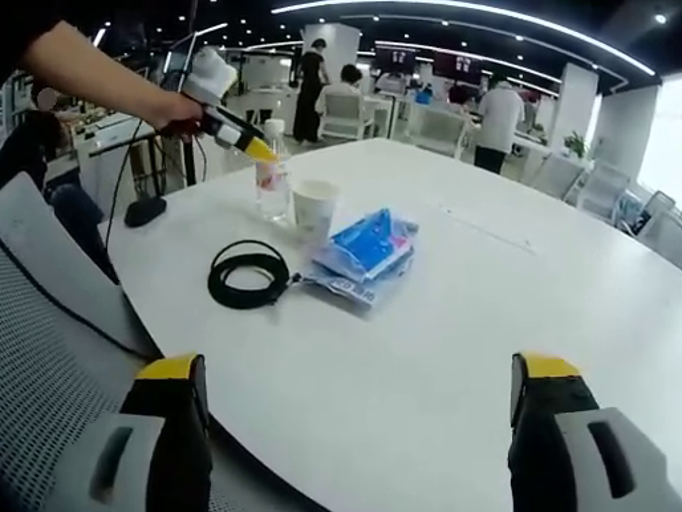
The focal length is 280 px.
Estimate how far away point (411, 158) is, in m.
1.002
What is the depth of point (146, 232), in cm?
40.1
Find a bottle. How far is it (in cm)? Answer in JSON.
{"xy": [273, 183], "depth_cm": 44.5}
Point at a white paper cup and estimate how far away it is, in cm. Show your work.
Position in the image: (315, 196)
Edges: (295, 212), (333, 212)
Span in the image = 333 - 295 = 38 px
Actual span ~ 6.0 cm
Depth = focal length * actual span / span in the image = 280 * 6.0 / 38 = 44.2 cm
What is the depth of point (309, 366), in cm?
25.7
